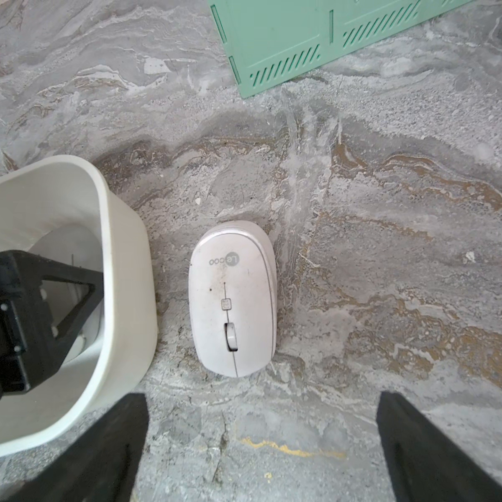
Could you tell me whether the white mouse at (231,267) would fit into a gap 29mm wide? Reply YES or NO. NO
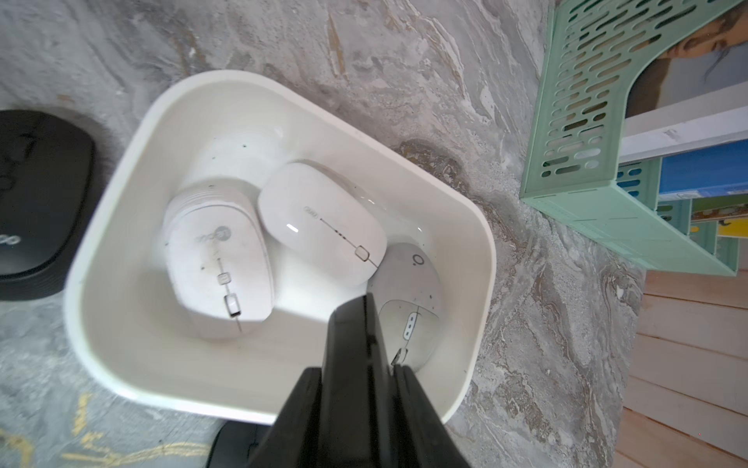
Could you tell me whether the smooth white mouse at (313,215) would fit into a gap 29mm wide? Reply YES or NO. NO
